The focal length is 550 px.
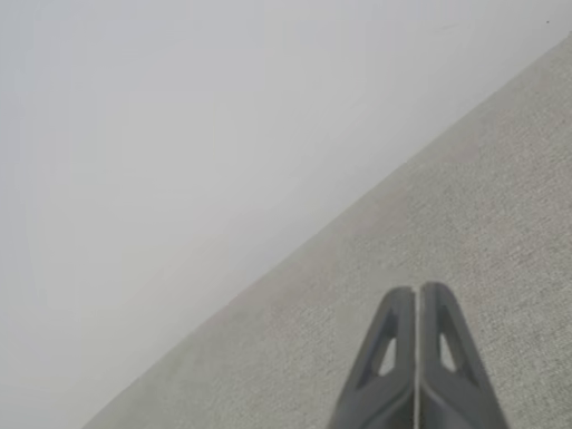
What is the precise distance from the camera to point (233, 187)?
0.674 m

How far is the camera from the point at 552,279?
21.5 centimetres

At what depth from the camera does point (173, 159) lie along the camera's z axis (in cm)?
65.9

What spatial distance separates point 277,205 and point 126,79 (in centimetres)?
21.0

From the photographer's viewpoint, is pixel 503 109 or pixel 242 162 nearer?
pixel 503 109

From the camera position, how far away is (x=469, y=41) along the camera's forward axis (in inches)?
21.86

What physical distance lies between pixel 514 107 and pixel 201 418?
1.009 ft

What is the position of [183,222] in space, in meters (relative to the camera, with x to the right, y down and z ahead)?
(-0.118, 0.009, 0.702)

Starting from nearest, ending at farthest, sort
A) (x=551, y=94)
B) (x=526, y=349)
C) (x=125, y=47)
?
(x=526, y=349) < (x=551, y=94) < (x=125, y=47)

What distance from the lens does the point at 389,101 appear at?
0.601 meters

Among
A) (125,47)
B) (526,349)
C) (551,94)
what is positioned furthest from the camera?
(125,47)

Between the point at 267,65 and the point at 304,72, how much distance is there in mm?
40

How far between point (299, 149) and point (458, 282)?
0.402 metres

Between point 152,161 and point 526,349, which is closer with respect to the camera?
point 526,349

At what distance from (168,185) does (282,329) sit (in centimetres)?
32.2

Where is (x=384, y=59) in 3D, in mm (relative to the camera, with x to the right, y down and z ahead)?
(105, -166, 579)

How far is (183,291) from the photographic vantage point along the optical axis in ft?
2.431

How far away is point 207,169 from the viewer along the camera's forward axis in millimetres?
664

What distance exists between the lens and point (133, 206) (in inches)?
26.71

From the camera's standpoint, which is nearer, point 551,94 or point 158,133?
point 551,94

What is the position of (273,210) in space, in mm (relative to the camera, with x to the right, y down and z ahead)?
(-12, -6, 684)

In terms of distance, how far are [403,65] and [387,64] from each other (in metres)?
0.017

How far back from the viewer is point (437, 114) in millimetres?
597
